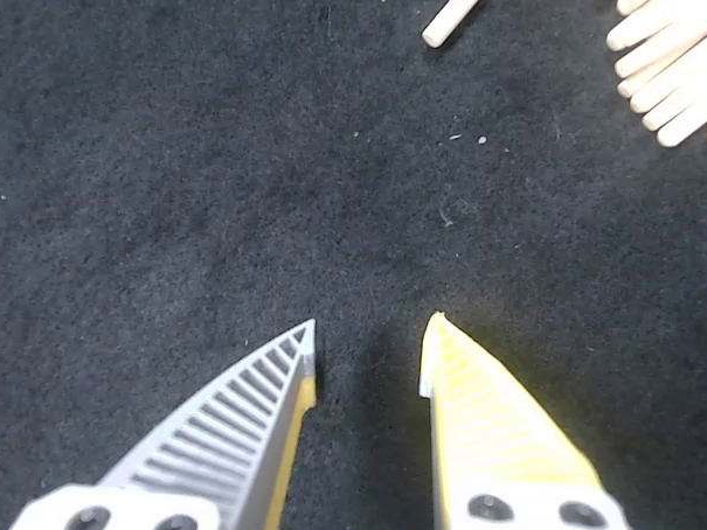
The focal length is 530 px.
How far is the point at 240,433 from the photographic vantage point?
0.090 meters

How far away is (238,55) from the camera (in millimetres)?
155

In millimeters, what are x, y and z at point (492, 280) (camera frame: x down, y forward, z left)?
(4, 138, -36)

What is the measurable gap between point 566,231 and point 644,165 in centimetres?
2.6

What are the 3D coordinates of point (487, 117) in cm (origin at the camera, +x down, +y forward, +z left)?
(-4.0, 14.3, -3.6)

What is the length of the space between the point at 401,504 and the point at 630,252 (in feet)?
0.281

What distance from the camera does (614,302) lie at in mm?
134

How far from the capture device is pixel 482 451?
85 mm

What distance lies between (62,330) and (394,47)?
125 mm

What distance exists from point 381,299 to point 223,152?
0.062 m

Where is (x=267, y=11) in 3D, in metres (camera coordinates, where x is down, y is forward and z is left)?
(-0.075, 0.155, 0.025)

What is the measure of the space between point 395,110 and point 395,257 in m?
0.041

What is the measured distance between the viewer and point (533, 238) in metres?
0.138

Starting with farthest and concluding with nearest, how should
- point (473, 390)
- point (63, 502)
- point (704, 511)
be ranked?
1. point (704, 511)
2. point (473, 390)
3. point (63, 502)

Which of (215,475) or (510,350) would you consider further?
(510,350)

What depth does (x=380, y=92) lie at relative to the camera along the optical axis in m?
0.148

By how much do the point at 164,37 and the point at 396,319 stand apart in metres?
0.109

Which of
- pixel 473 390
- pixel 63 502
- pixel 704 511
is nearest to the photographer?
pixel 63 502

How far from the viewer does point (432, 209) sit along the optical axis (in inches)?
5.60

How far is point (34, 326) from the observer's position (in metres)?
0.155

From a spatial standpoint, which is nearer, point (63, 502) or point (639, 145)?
point (63, 502)

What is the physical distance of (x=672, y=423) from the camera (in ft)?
0.425
